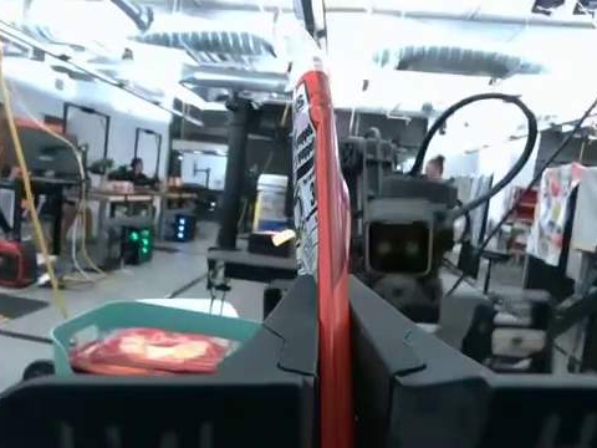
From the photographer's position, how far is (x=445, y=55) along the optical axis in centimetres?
430.7

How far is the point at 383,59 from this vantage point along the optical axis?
4.396m

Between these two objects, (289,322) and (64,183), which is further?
(64,183)

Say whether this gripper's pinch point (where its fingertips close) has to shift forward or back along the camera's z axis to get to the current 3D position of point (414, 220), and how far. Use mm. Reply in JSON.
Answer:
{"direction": "forward", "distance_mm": 159}

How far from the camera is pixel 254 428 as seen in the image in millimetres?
36

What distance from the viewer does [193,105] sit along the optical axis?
563.7 cm

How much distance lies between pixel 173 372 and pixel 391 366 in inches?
17.88

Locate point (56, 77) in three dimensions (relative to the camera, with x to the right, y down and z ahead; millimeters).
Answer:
(-3180, -1920, 5176)

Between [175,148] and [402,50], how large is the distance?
10.459ft

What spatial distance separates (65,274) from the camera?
3885 mm

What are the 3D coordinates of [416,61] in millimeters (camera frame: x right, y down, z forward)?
(1273, -1763, 4416)

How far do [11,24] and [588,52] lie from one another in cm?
625.9

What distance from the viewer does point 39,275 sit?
363.3cm

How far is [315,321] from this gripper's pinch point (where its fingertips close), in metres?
0.033

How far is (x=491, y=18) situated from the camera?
13.202ft

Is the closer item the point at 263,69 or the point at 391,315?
the point at 391,315

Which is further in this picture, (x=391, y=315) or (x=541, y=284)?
(x=541, y=284)

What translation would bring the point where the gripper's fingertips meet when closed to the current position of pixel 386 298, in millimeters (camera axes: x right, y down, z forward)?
(51, 29, 160)

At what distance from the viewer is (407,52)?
4.356 m

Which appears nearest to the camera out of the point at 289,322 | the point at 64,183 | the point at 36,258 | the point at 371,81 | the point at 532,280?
the point at 289,322

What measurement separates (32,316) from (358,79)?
4348 millimetres

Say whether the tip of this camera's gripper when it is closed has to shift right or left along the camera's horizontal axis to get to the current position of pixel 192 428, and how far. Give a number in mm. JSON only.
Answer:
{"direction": "left", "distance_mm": 16}

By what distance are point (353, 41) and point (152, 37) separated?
228.6 cm

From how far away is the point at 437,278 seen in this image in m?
0.276

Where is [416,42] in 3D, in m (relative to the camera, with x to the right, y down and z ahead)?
(1.229, -1.897, 4.261)

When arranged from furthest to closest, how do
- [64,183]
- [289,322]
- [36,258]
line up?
[64,183], [36,258], [289,322]
